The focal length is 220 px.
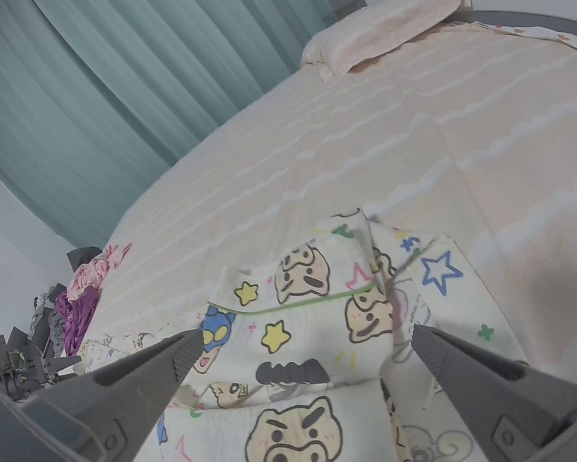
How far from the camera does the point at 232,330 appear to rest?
167 mm

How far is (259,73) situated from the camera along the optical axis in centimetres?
119.3

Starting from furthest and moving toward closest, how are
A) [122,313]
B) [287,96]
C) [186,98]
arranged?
[186,98] → [287,96] → [122,313]

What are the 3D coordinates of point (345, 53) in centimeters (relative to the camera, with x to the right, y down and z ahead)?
(12.8, -41.3, 42.1)

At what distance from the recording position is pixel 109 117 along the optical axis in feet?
3.994

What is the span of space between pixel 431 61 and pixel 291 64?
3.908 feet

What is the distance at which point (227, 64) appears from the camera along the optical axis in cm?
113.1

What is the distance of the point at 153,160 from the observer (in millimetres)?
1493

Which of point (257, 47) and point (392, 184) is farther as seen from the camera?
point (257, 47)

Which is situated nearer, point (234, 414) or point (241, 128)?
point (234, 414)

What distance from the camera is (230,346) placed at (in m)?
0.156

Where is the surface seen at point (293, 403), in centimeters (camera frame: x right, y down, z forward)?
(0.1, 9.4, 10.4)

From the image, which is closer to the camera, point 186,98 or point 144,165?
point 186,98

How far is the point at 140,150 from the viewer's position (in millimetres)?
1425

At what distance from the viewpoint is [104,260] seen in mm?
716

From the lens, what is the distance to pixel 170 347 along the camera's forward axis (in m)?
0.071

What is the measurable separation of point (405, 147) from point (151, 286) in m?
0.430

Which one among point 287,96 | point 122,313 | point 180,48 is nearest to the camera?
point 122,313

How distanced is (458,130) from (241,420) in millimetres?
284

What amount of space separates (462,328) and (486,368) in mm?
57

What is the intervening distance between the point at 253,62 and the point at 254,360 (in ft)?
4.955

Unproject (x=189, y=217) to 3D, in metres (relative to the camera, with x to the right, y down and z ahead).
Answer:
(-0.205, -0.026, 0.440)

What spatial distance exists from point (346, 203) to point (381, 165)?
0.053 meters
